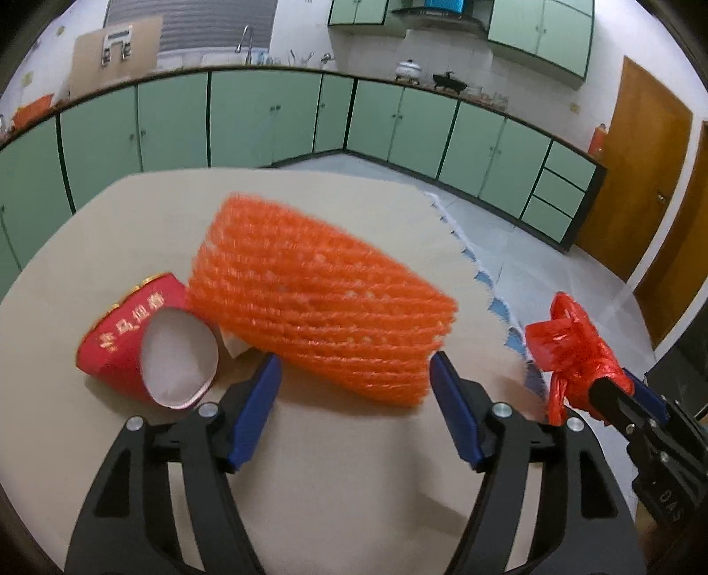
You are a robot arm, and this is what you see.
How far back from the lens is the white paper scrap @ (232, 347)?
128mm
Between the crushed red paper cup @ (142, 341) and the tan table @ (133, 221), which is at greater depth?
the tan table
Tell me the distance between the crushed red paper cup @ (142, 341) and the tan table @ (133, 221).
251mm
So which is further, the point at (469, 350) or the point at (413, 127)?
the point at (413, 127)
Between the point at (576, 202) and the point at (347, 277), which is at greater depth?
the point at (576, 202)
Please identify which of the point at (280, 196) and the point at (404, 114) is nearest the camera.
the point at (280, 196)
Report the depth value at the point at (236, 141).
1392mm
